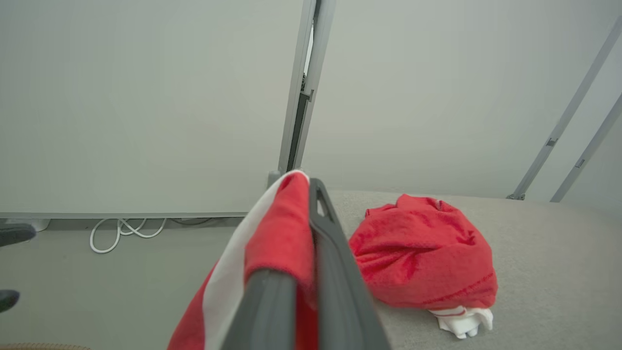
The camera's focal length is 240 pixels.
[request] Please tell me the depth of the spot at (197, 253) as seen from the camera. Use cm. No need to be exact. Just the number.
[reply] 70
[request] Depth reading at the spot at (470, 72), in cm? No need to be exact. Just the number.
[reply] 73
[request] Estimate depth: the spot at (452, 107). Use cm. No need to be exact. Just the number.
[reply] 78
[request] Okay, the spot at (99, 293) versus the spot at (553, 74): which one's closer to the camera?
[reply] spot at (99, 293)
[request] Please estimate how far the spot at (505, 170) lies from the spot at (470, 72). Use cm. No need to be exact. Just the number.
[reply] 54
